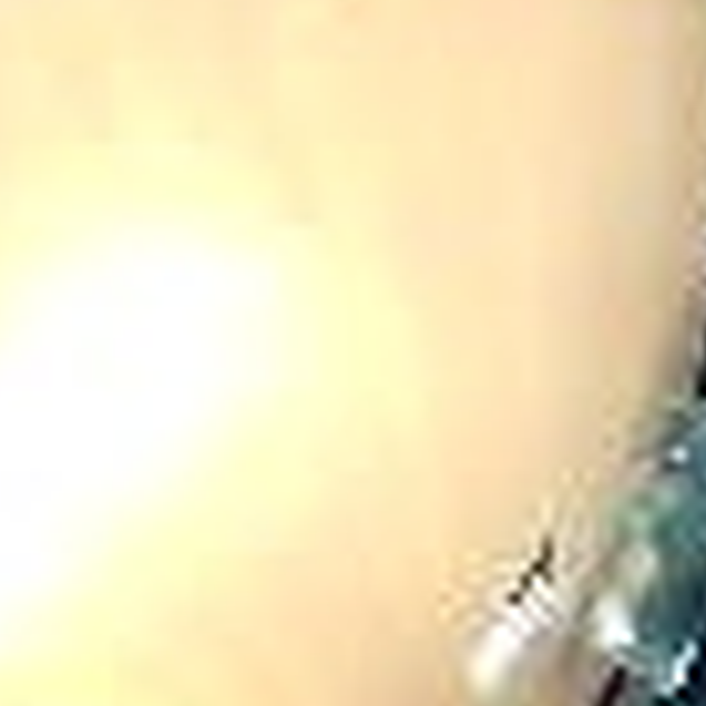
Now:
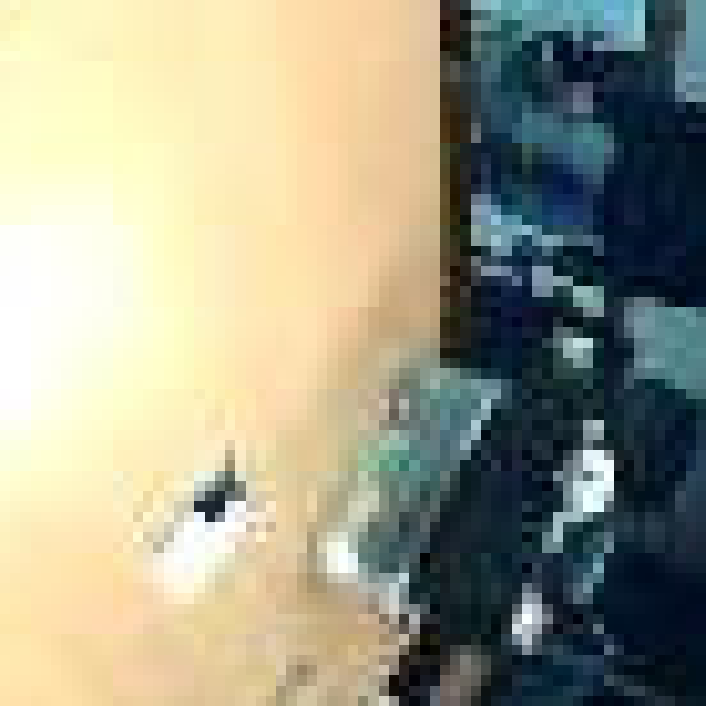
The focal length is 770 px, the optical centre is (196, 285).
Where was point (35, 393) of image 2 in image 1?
[427, 498]
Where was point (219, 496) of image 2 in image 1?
[530, 572]
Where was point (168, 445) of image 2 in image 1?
[504, 521]
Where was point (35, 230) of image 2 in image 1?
[466, 276]
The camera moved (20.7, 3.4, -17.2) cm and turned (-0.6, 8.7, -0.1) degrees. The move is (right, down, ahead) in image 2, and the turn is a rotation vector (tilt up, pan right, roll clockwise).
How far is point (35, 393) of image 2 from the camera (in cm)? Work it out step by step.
Match in image 1: (427, 498)
Lens distortion: too large to triangulate
Depth by eye: about 64.3 cm
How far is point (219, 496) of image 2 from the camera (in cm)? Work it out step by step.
Match in image 1: (530, 572)
Lens distortion: too large to triangulate
Depth by eye: about 96.1 cm
